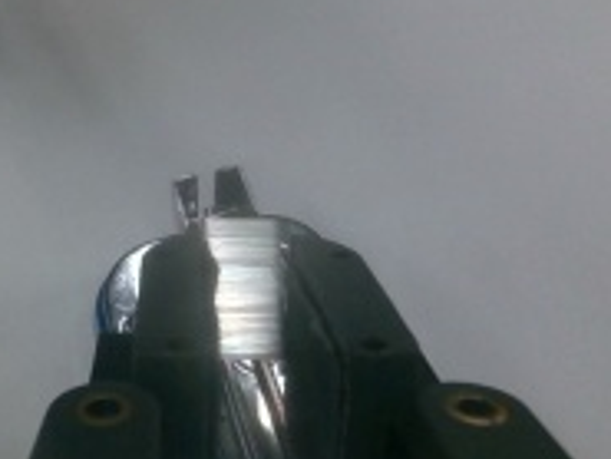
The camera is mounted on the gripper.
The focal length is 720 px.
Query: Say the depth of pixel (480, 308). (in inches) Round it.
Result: 7
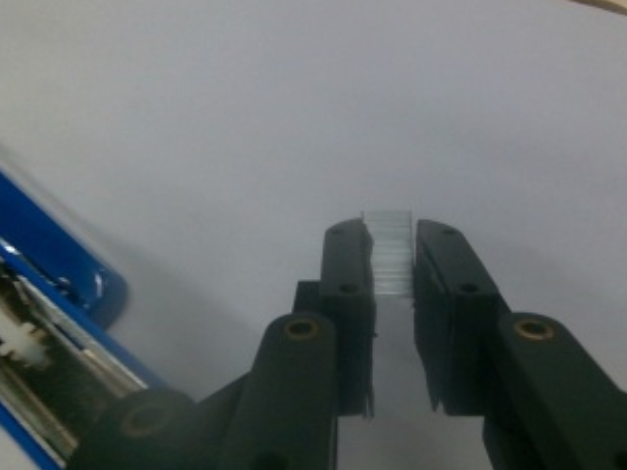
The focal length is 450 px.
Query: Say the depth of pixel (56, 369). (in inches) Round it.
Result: 4
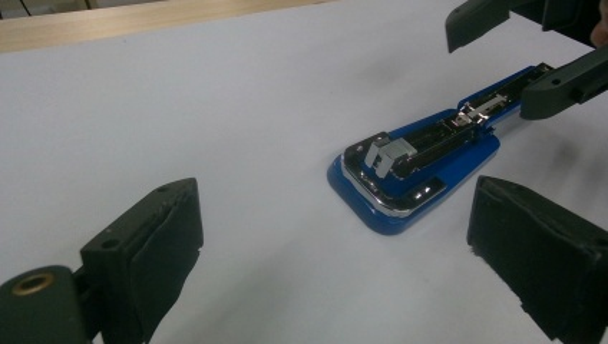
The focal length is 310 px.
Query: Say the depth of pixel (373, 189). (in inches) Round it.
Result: 7
